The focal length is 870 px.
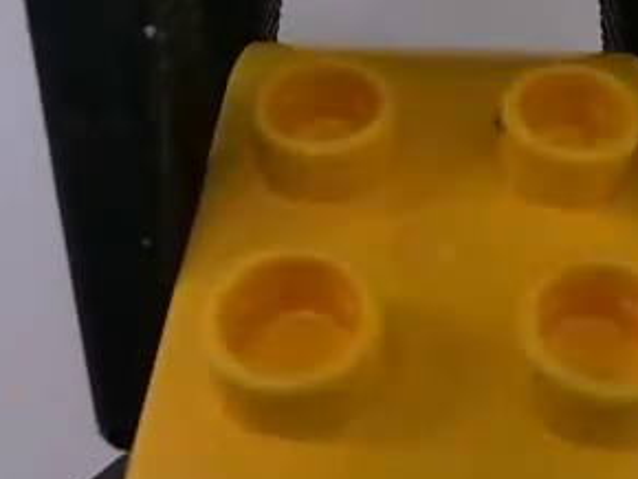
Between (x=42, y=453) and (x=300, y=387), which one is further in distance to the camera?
(x=42, y=453)

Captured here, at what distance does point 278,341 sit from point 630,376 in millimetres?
23

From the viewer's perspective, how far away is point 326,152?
0.064m

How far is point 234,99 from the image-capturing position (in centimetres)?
7.2

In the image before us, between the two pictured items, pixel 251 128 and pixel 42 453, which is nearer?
pixel 251 128

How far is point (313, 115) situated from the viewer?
0.229ft

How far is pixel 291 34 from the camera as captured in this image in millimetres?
169

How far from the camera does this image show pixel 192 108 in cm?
6.6

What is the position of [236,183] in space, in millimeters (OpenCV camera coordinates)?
(-6, -4, 67)

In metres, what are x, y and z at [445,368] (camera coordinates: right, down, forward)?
(0.008, 0.008, 0.056)

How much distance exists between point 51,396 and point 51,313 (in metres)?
0.014

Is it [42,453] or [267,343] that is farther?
[42,453]

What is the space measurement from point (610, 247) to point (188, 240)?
0.102 ft

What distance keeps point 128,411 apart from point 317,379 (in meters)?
0.024

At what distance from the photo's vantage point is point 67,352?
127 mm

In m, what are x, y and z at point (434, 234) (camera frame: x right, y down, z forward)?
(0.009, 0.000, 0.063)

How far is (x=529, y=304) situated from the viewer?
56 mm

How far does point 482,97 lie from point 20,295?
0.088 meters

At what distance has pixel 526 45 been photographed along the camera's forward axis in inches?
6.35

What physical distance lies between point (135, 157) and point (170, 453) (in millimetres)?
19

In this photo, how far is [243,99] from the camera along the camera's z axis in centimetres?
7.2
